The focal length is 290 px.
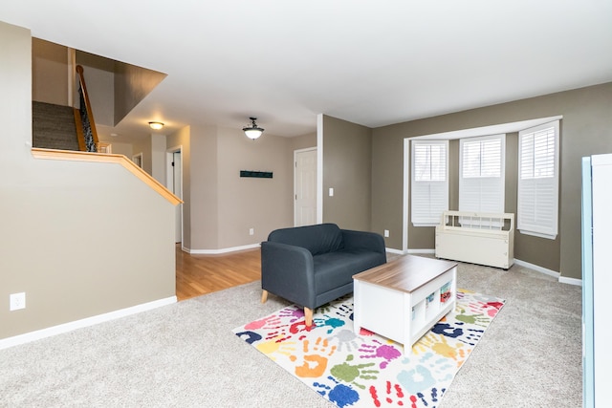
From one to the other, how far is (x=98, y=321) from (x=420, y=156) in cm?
514

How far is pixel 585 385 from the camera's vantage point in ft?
3.45

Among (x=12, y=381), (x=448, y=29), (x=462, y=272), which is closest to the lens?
(x=12, y=381)

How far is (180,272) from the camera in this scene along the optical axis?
418 centimetres

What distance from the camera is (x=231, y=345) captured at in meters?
2.20

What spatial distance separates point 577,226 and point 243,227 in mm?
5133

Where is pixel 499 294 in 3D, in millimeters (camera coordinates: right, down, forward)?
(2206, 1035, 3254)

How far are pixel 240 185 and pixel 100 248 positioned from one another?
3.27m

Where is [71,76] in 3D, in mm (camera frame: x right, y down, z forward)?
(-3857, -2089, 4691)

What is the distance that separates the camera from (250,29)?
7.25 feet

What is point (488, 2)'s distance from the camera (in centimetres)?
190

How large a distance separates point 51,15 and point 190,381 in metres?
2.74

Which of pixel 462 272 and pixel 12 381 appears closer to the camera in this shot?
pixel 12 381

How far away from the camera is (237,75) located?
3.04 m

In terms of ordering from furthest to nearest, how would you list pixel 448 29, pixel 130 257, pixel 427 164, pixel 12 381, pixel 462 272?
pixel 427 164 > pixel 462 272 > pixel 130 257 > pixel 448 29 > pixel 12 381

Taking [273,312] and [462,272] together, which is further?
[462,272]

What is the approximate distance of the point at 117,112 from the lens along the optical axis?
5.14 metres

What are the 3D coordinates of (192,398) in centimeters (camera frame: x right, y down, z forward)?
(-65, 112, 164)

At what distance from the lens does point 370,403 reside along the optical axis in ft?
5.24

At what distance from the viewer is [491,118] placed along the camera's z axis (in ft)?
13.6

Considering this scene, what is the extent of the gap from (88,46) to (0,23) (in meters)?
0.53

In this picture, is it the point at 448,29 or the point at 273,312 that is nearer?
the point at 448,29

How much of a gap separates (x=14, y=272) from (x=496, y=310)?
166 inches
